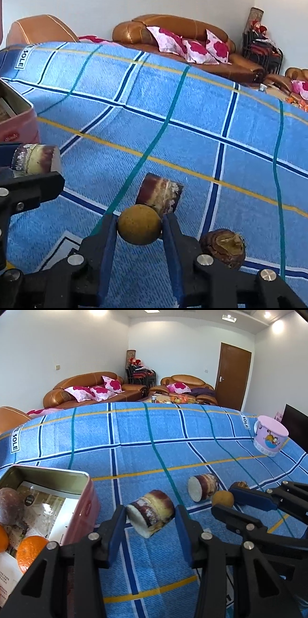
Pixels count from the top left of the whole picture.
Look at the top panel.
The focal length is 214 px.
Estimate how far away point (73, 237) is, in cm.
14.3
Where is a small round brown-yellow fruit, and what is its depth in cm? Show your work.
Position in the image: (139, 225)
Endpoints: (139, 204), (139, 245)
Span in the image = 245 - 204 = 41 px
Actual span ≈ 2.4 cm
Depth = focal length * actual span / span in the image = 214 * 2.4 / 41 = 12.5 cm
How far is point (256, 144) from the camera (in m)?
0.253
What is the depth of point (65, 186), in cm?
17.8
